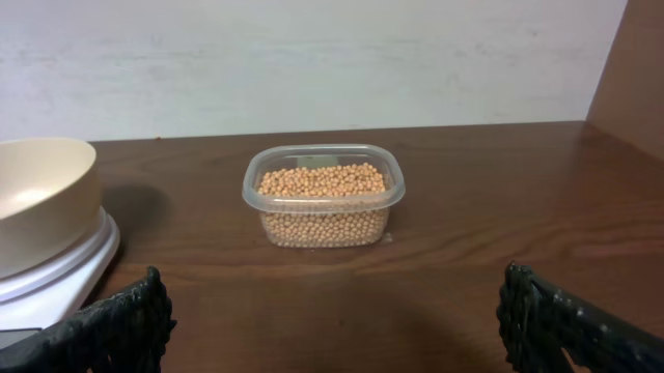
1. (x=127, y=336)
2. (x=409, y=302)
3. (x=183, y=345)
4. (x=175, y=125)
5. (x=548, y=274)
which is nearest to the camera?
(x=127, y=336)

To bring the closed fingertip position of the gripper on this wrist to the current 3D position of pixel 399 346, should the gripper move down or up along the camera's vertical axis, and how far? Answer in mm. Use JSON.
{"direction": "down", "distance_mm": 88}

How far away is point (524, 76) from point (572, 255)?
1.263ft

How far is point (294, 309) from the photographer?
0.935 ft

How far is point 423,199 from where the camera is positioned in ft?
1.39

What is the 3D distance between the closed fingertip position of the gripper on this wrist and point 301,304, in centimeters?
20.7

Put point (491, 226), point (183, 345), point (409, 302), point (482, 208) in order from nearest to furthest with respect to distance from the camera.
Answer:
1. point (183, 345)
2. point (409, 302)
3. point (491, 226)
4. point (482, 208)

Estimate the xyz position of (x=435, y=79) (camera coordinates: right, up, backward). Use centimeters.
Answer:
(18.5, 18.3, -58.4)

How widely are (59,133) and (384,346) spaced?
2.070 feet

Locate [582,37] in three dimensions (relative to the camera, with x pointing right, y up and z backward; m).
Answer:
(0.432, 0.251, -0.568)

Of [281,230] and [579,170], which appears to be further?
[579,170]

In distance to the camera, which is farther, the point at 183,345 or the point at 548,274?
the point at 548,274

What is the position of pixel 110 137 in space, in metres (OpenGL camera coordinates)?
(-0.381, 0.083, -0.583)

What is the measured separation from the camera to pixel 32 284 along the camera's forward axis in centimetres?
27.0

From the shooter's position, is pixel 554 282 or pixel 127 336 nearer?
pixel 127 336

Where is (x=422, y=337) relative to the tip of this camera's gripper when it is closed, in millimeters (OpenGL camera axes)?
(73, -84, -165)

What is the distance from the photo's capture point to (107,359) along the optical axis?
0.07 m

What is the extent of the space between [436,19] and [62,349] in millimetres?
599

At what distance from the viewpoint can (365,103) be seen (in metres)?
0.59

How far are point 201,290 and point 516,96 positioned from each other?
609 mm

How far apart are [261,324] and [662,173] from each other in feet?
1.88

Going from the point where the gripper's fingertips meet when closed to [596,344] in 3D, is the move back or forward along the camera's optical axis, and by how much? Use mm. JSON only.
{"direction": "back", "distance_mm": 35}

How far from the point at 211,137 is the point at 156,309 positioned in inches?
21.44

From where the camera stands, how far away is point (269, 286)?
0.31 metres

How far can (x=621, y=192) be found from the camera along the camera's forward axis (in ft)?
1.41

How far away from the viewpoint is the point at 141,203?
42.5 centimetres

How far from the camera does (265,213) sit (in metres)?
0.32
